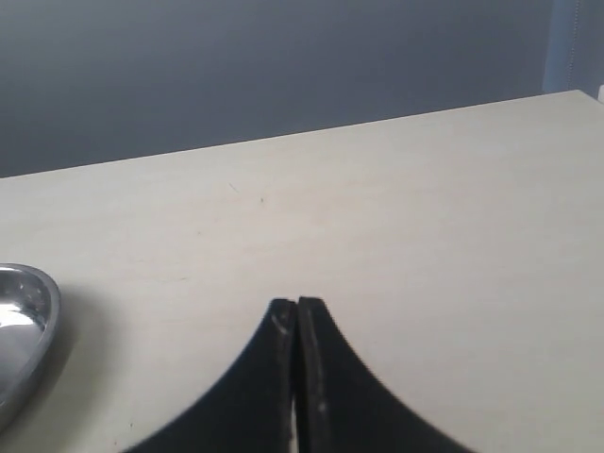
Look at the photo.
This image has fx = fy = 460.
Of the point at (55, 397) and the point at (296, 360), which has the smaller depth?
The point at (296, 360)
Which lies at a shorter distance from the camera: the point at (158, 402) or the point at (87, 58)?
The point at (158, 402)
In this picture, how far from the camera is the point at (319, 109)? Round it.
36 inches
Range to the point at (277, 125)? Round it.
37 inches
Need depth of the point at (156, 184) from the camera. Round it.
22 inches
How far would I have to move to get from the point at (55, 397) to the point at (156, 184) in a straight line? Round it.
11 inches
